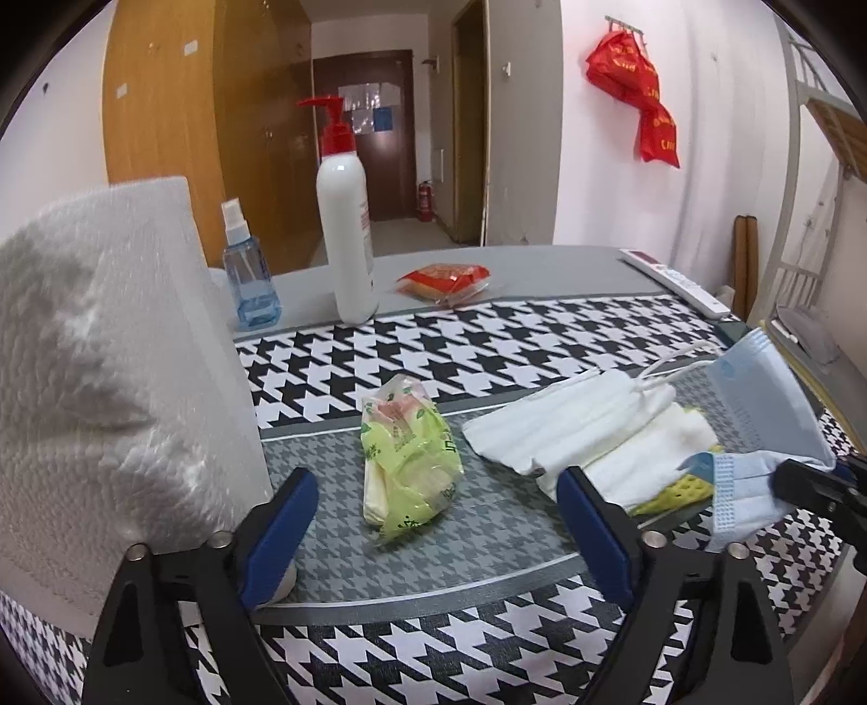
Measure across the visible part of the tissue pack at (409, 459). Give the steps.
Physical size ~ 4.4 cm
Opposite edges: (364, 460), (460, 458)
Size in pixels = sqrt((460 - 364)**2 + (460 - 458)**2) = 96 px
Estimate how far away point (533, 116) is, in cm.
106.4
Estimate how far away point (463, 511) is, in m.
0.154
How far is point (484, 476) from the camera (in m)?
0.169
